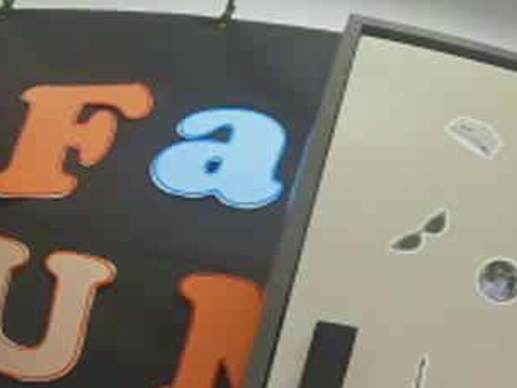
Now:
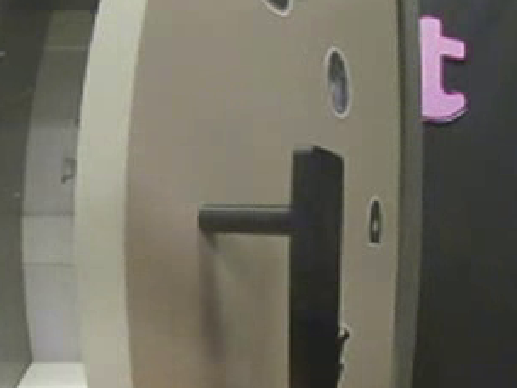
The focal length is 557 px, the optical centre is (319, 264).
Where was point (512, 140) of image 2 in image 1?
out of view
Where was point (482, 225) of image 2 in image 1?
out of view
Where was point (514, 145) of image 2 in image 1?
out of view
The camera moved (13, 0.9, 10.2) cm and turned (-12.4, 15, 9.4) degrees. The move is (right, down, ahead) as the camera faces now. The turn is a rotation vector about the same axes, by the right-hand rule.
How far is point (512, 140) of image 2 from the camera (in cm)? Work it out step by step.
In image 1: out of view, so can't triangulate
Estimated depth ≈ 102.0 cm
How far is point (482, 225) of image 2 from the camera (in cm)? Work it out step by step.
In image 1: out of view, so can't triangulate
Estimated depth ≈ 100.1 cm
